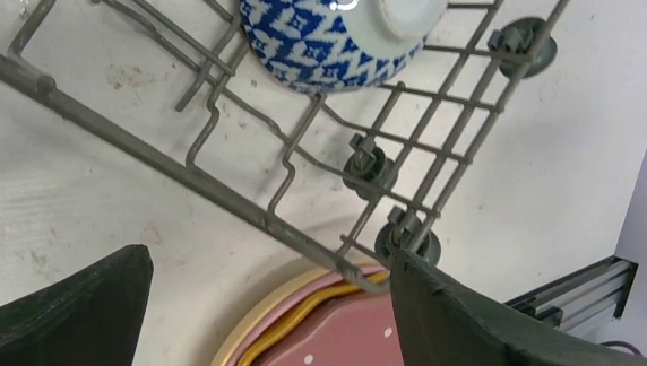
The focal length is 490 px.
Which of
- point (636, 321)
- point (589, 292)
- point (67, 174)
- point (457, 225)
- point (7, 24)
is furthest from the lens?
point (636, 321)

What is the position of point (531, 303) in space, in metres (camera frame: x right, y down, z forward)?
(0.230, 0.135, 0.558)

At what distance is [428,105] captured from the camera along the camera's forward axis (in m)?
0.350

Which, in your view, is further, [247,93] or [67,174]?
[247,93]

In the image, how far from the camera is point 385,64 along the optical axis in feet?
0.796

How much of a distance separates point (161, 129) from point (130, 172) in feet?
0.083

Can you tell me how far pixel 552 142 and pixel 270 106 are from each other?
0.322 m

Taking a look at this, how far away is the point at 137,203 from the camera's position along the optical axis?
23.4 centimetres

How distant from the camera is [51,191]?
206 mm

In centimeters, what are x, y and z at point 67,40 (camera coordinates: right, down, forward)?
(-10.6, -5.9, 19.5)

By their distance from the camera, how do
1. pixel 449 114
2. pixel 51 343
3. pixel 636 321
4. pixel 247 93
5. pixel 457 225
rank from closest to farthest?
pixel 51 343 < pixel 247 93 < pixel 449 114 < pixel 457 225 < pixel 636 321

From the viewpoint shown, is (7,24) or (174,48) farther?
(174,48)

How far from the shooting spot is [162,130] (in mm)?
232

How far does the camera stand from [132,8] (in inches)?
8.20

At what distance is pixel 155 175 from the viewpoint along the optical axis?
236 millimetres

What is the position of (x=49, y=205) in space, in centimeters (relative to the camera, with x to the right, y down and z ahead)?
(-12.2, 1.0, 20.7)

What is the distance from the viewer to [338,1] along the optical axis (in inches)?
8.35

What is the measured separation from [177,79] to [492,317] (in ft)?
0.611

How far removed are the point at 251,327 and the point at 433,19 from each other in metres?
0.183

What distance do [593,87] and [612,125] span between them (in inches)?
3.08

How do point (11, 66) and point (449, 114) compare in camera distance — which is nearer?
point (11, 66)

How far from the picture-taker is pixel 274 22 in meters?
0.222

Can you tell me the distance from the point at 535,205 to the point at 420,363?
42.2 centimetres
